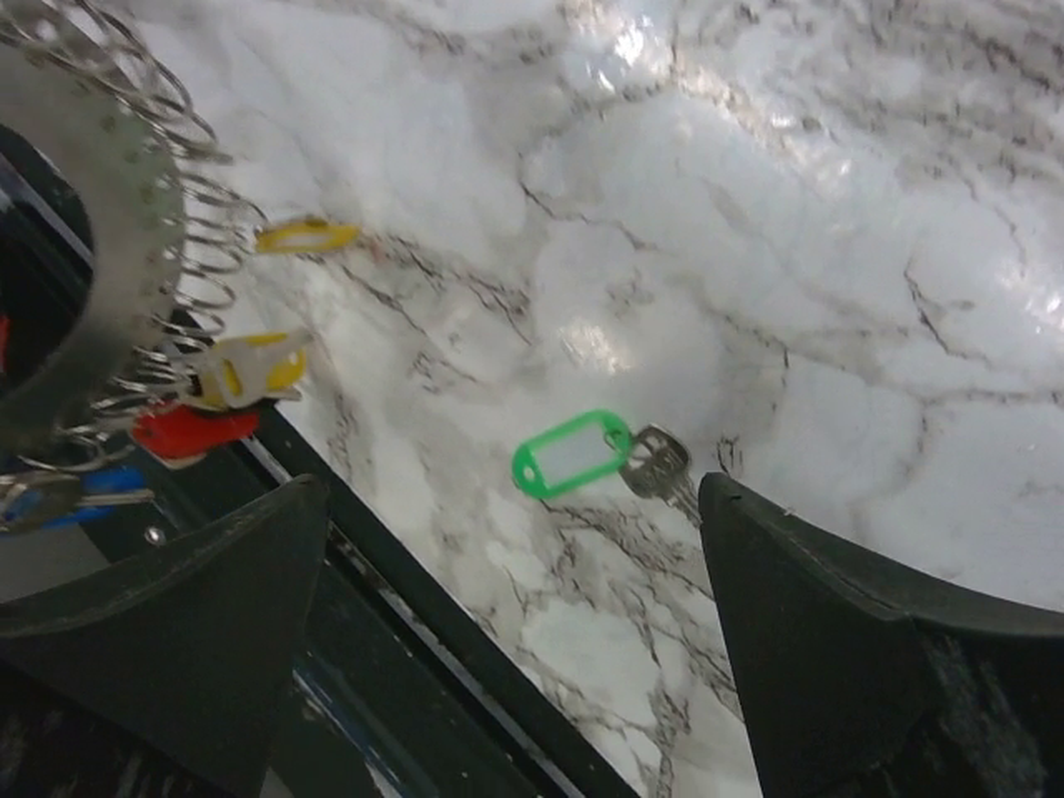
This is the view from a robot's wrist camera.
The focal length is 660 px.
Q: What's the distance between the yellow key tag located at x=311, y=233 and the green tag located at x=610, y=428? Tell me briefly.
A: Looks like 0.147 m.
Q: Planning a pinch grasp on the green tag located at x=610, y=428: how wide is it? Answer in a sentence.
A: It's about 0.023 m across.
Q: How far away does the yellow key tag located at x=311, y=233 sit from the point where this was shot? Tell me briefly.
A: Roughly 0.266 m from the viewpoint.
Q: Tell me how far into the scene the green tag located at x=610, y=428 sits, measured from the camera. Tell me briefly.
A: 0.226 m or so.
